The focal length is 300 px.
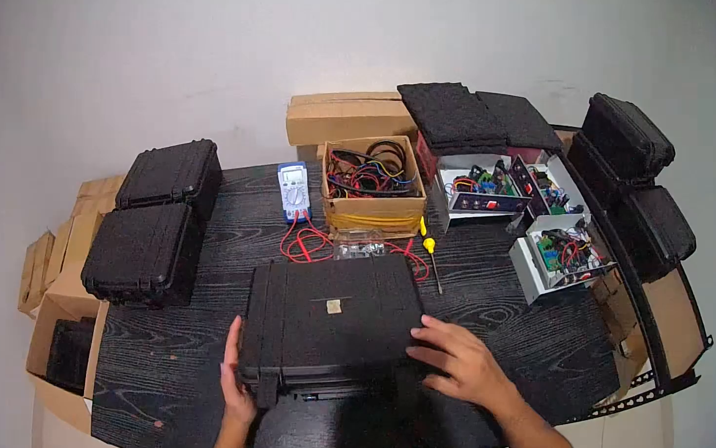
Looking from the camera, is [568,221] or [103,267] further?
[568,221]

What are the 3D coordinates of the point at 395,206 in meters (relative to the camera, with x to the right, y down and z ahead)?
(0.073, -0.034, 0.587)

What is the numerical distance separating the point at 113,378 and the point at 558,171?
119.5 centimetres

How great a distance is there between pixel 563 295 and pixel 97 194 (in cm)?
190.6

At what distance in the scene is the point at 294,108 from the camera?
1008 millimetres

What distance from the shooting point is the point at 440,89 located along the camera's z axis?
71.8 cm

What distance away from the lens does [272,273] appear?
1.525 ft

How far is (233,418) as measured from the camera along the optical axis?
0.329m

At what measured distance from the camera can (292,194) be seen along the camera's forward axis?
2.212 ft

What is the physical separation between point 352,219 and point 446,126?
292 millimetres

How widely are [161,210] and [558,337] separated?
3.032 feet

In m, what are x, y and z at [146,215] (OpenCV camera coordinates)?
(-0.470, -0.017, 0.551)

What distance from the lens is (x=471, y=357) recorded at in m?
0.338

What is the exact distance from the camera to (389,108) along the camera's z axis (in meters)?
1.023

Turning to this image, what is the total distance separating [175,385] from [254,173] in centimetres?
61.6

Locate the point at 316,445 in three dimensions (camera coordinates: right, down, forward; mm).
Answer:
(-64, 377, 407)

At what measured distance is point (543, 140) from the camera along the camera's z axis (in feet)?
2.237

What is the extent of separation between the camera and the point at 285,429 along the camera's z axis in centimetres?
40.6

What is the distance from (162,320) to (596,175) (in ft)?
3.540
